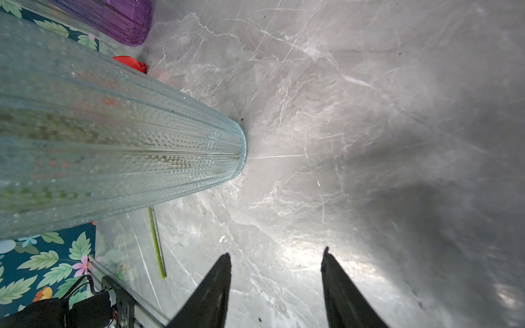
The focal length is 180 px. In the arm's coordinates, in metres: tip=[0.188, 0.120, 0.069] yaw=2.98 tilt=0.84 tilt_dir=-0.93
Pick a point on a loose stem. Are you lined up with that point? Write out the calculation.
Loose stem: pixel (156, 241)
Where the gripper would land if it went straight down: (322, 232)
Gap right in the image ≈ -0.292 m
Gap up in the image ≈ -0.064 m
Image right, in the arm's axes = (cos(yaw), sin(yaw)) = (cos(2.98), sin(2.98)) = (-0.987, 0.161)
Image up, in the arm's axes = (-sin(yaw), cos(yaw)) = (-0.161, -0.987)
Move = gap right × image right + gap up × image up = -0.292 × (-0.987, 0.161) + (-0.064) × (-0.161, -0.987) = (0.299, 0.016) m
Target = tip + move = (0.188, 0.120) + (0.299, 0.016) = (0.487, 0.136) m
Distance to move = √(0.299² + 0.016²) = 0.299 m
Lined up (within 0.02 m)? 0.299 ≥ 0.02, so no
